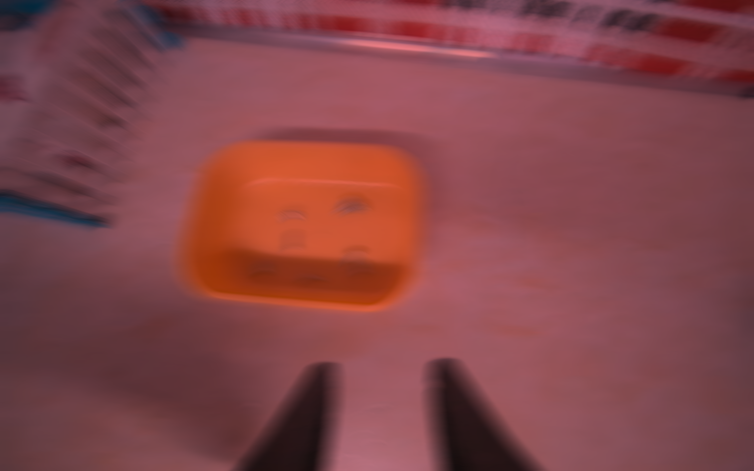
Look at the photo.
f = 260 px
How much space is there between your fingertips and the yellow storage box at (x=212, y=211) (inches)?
11.7 inches
